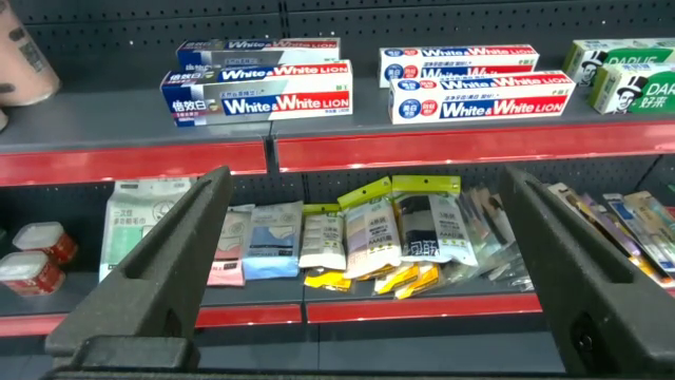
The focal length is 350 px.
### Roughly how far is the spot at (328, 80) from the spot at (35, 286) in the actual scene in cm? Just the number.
77.4

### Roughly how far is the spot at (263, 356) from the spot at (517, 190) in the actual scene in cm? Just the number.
105.3

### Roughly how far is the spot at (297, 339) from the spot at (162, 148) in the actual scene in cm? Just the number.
79.9

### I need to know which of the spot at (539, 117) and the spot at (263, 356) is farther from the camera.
spot at (263, 356)

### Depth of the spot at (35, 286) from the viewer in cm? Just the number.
73.5

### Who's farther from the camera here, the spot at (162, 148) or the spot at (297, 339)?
spot at (297, 339)

